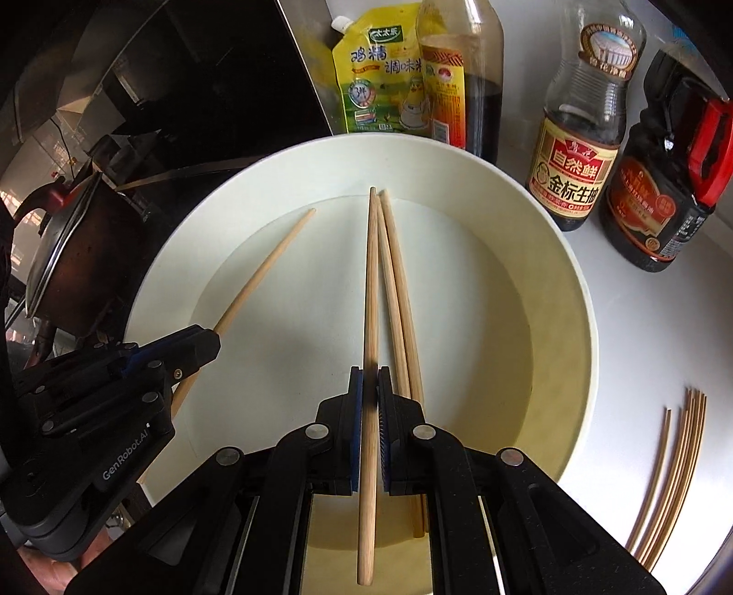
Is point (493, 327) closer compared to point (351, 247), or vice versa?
point (493, 327)

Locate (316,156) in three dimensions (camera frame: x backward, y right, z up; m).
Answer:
(-0.192, -0.040, 0.121)

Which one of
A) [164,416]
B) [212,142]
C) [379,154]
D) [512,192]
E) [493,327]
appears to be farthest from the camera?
[212,142]

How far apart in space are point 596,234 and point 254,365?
31.1 centimetres

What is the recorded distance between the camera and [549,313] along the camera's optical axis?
0.13 m

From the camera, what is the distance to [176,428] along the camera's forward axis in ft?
0.54

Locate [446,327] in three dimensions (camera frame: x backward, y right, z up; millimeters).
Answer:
(-166, 47, -10)

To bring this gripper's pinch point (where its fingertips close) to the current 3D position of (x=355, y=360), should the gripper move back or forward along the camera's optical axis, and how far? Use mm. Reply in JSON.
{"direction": "forward", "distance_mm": 40}

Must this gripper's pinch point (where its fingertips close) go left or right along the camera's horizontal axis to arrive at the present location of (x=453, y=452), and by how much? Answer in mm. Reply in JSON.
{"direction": "right", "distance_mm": 22}

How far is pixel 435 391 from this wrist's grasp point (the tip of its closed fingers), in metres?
0.04

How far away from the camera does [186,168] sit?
402mm

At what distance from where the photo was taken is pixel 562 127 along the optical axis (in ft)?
0.40

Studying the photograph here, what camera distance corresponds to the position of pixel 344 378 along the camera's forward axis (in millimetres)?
167

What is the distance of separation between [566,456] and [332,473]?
0.09 meters

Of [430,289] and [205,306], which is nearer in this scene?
[430,289]

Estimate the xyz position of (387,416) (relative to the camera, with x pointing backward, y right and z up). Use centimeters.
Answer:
(-8.7, 0.6, -3.4)

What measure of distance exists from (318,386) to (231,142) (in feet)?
1.19

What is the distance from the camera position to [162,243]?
255mm

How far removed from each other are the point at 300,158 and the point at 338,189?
0.04m

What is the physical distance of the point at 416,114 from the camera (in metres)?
0.24

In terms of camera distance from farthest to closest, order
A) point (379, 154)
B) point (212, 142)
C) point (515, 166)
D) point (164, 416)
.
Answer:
point (212, 142) > point (515, 166) > point (379, 154) > point (164, 416)

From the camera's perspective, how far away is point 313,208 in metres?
0.23

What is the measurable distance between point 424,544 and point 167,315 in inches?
9.58

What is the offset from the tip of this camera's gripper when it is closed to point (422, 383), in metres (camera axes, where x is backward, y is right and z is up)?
(-0.027, 0.030, -0.004)

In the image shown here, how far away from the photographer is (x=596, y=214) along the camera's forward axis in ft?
0.65

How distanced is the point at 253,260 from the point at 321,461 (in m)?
0.19

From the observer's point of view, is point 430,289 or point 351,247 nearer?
point 430,289
